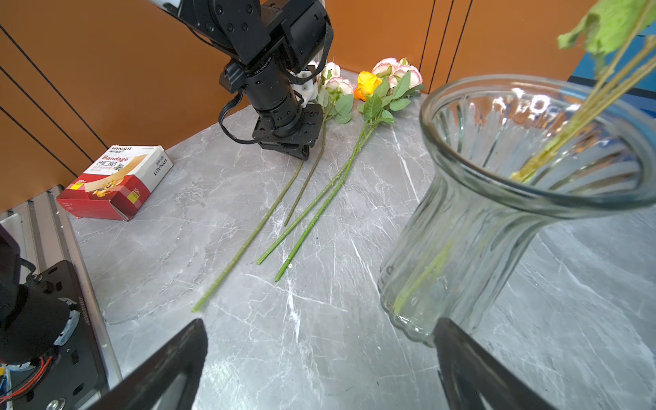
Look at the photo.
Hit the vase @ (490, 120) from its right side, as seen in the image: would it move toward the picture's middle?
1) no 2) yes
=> 2
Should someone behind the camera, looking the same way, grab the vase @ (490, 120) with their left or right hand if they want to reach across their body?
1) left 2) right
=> 1
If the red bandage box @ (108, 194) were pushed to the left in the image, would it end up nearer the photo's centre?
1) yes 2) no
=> 2
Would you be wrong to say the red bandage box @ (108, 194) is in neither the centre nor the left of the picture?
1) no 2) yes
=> 2
